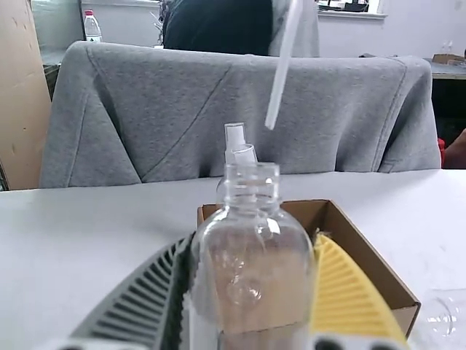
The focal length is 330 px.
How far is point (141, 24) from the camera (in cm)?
200.0
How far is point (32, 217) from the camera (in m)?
0.43
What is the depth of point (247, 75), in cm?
46.2
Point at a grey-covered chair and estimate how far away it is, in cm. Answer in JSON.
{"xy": [219, 109], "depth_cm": 48.1}
